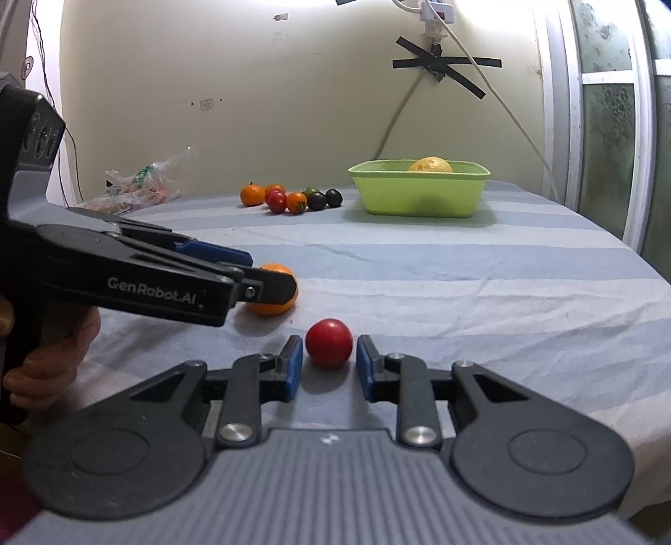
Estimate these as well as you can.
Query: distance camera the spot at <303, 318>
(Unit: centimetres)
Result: Depth: 19.6 cm.
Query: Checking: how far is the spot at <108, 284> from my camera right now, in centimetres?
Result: Estimated at 8.8 cm.
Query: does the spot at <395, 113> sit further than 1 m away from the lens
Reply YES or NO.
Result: NO
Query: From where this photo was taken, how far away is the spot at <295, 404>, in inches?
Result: Its depth is about 5.4 in.
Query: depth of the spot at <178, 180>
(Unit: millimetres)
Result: Roughly 674 mm from the viewpoint.
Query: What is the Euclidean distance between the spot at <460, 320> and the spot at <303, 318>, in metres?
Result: Best guess: 0.098 m.
